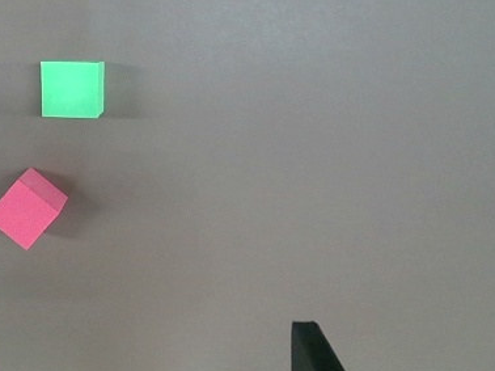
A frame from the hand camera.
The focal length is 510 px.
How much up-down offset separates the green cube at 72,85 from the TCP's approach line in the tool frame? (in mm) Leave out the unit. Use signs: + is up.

81

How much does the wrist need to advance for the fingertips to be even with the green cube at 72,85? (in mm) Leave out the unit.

395

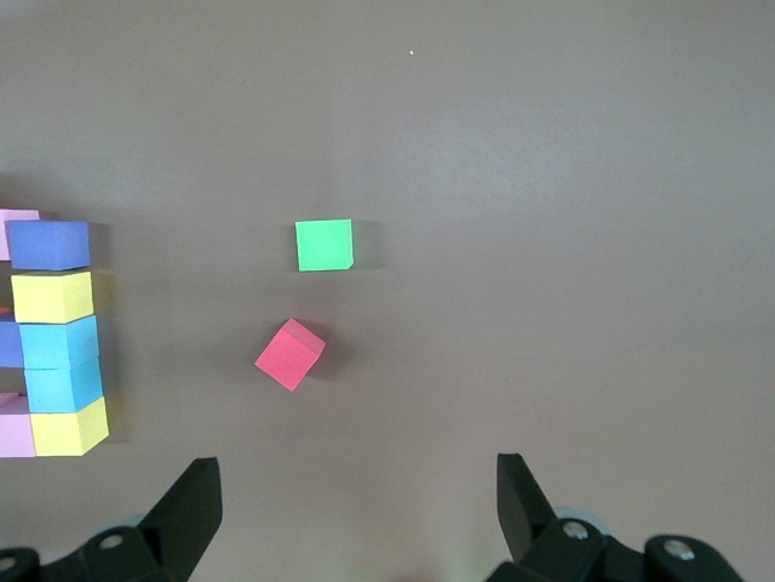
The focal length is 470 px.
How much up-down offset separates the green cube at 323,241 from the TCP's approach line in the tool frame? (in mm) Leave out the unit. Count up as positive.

74

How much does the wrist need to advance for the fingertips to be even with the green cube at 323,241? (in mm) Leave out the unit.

416

